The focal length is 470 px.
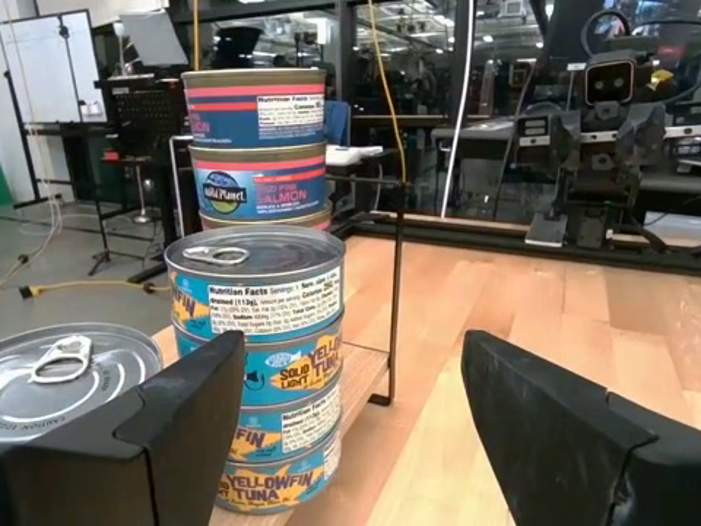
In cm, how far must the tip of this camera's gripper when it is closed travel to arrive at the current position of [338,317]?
12.0

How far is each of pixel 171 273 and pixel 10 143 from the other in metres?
5.059

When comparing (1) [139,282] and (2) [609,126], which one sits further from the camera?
(1) [139,282]

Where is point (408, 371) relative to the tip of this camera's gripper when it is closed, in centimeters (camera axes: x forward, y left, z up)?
(30.8, -4.8, -7.5)

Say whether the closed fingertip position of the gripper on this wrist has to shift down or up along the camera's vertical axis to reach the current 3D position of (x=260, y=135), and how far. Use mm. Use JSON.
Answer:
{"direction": "up", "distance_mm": 90}

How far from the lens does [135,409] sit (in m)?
0.064

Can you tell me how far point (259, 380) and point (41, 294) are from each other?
2.968 metres

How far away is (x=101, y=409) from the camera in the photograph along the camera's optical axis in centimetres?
6.2

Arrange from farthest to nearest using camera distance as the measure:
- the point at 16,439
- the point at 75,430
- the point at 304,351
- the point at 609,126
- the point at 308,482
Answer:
the point at 609,126, the point at 308,482, the point at 304,351, the point at 16,439, the point at 75,430

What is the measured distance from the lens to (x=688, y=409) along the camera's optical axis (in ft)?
1.226

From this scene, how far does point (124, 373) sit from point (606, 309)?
0.503m

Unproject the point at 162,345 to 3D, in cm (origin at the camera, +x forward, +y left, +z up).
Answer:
(37.1, 15.2, -6.7)

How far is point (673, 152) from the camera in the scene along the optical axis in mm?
501

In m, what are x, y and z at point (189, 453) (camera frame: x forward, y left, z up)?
(0.067, 0.024, -0.028)

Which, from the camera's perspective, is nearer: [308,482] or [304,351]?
[304,351]

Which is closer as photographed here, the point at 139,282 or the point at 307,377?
the point at 307,377

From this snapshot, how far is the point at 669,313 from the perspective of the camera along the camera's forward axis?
1.707 feet

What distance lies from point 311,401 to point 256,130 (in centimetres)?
14.6

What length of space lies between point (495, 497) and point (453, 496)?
0.026 meters

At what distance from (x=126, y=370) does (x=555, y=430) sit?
0.177m

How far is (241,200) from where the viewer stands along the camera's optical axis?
0.268 metres

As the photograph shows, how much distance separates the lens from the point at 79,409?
170 millimetres

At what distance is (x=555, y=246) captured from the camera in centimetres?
71.1

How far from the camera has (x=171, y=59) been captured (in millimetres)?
2072

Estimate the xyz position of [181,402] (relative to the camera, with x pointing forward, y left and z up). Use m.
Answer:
(0.067, 0.025, -0.020)

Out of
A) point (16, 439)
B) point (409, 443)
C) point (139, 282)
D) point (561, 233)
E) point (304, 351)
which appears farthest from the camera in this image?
point (139, 282)

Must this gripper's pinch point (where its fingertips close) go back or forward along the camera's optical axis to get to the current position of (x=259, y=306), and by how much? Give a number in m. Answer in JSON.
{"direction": "forward", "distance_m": 0.088}
